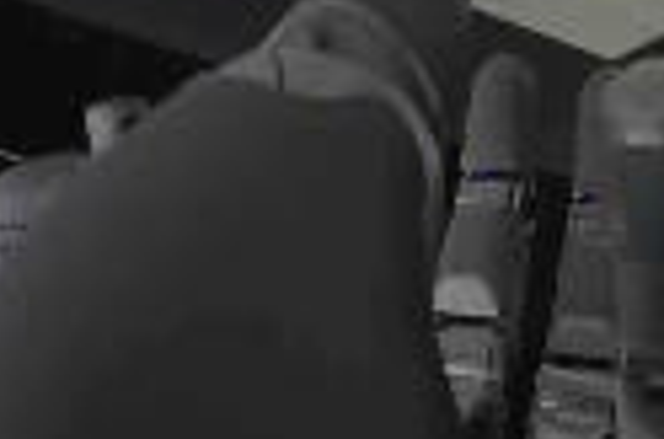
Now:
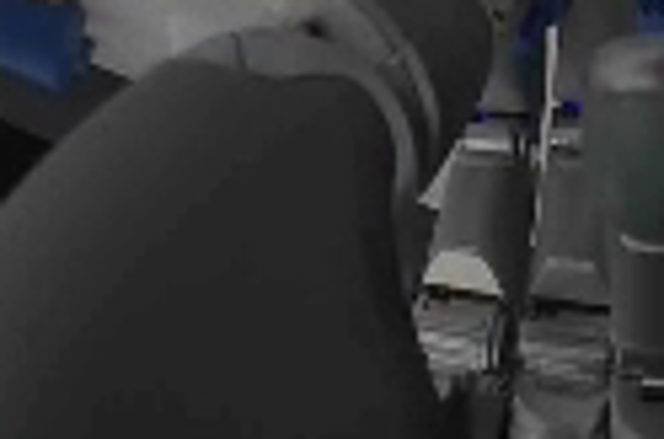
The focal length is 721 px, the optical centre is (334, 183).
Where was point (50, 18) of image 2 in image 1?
out of view
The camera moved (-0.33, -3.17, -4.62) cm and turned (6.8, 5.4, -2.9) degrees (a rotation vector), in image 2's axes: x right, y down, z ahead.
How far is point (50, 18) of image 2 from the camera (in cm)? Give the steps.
Same point in image 1: out of view, so can't triangulate
Depth ≈ 28.5 cm
